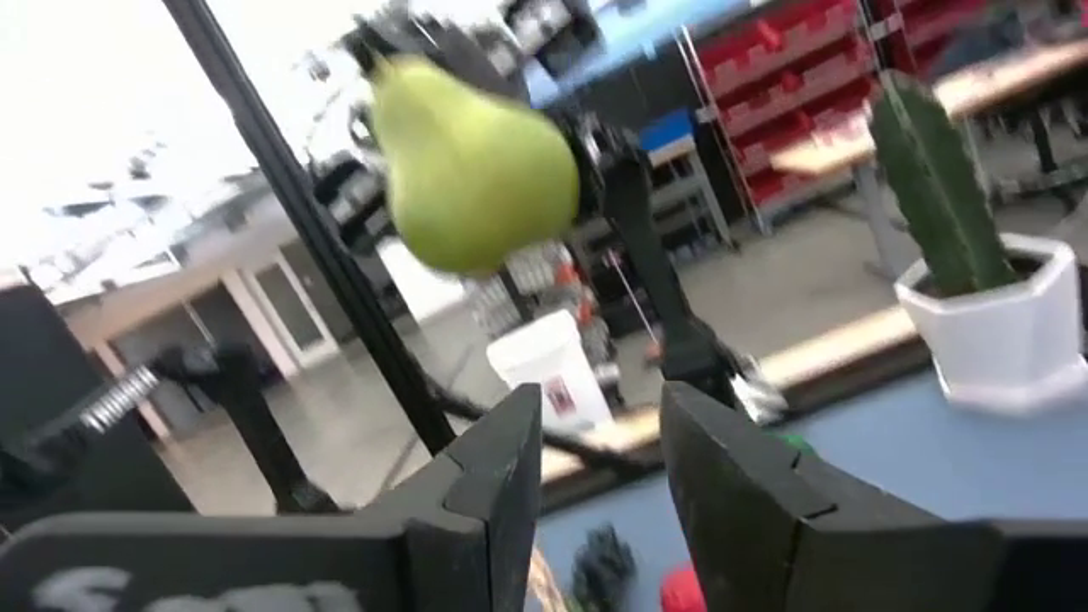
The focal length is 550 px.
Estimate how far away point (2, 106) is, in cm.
289.5
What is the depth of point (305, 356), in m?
5.16
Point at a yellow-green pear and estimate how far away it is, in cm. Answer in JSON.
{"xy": [473, 162], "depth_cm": 20.4}
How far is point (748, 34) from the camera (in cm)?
416.6
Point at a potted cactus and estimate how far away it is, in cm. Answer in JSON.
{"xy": [952, 187], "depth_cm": 51.7}
